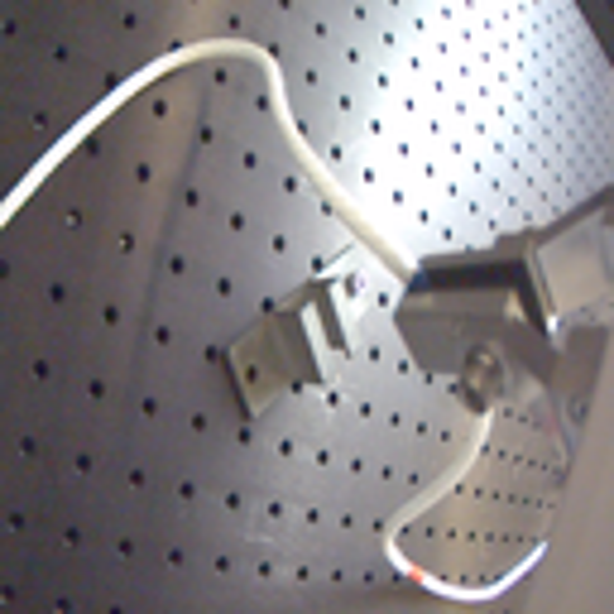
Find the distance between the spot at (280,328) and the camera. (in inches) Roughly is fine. About 10 inches.
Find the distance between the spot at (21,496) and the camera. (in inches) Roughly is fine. About 7 inches.
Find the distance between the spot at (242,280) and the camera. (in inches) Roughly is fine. About 10 inches.
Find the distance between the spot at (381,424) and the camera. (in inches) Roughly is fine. About 12 inches.
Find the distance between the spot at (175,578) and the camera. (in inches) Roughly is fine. About 9 inches.
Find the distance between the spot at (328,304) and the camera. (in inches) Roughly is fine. About 10 inches.
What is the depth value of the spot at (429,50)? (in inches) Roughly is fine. About 13 inches.
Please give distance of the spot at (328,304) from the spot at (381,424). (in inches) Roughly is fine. About 3 inches.
